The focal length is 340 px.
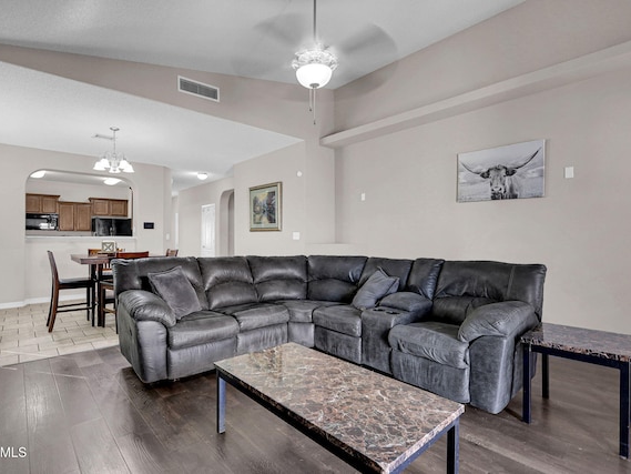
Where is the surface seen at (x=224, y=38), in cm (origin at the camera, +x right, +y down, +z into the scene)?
(-101, -219, 366)

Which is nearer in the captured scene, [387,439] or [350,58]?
[387,439]

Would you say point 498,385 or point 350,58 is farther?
point 350,58

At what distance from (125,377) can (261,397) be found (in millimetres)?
1740

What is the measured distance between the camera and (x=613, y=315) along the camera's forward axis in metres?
3.27

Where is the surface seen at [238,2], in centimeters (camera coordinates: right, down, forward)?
(-73, -221, 315)

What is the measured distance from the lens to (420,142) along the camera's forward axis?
4661 millimetres

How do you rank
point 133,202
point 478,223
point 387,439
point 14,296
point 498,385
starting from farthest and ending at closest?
1. point 133,202
2. point 14,296
3. point 478,223
4. point 498,385
5. point 387,439

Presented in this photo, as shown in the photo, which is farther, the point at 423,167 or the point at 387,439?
the point at 423,167

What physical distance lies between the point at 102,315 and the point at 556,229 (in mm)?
5390

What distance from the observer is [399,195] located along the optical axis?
16.1 ft

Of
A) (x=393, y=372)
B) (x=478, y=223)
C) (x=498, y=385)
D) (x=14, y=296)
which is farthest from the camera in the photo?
(x=14, y=296)

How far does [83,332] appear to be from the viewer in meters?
3.98

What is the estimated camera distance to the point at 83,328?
417cm

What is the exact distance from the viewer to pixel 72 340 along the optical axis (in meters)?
3.67

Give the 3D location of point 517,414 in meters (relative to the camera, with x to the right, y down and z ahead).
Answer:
(1.31, 1.16, 2.23)

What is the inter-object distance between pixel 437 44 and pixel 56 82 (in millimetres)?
4450

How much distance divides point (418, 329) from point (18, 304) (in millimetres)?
6425

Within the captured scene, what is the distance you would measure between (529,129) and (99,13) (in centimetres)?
438

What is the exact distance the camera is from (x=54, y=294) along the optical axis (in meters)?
4.04

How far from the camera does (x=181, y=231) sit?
10.7 m

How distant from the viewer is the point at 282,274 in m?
3.99

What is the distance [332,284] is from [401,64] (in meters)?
3.29
